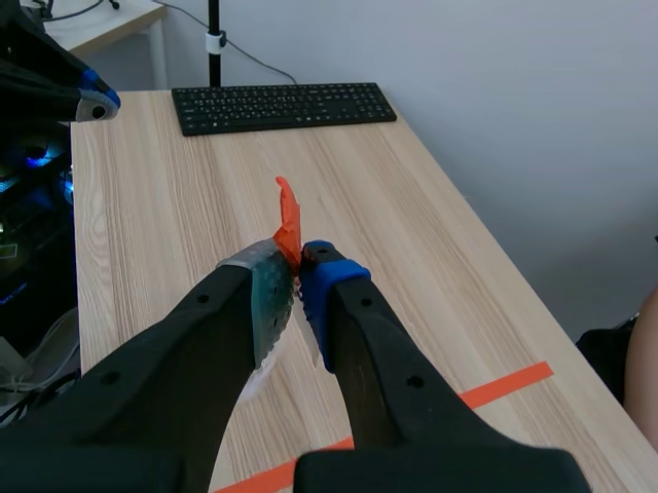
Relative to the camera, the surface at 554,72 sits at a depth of 753 mm.
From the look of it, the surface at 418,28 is 774 mm from the camera.
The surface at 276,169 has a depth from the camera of 656 mm.
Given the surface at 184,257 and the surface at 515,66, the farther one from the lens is the surface at 515,66.
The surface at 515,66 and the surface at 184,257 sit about 695 mm from each other.
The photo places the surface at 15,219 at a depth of 1014 mm.
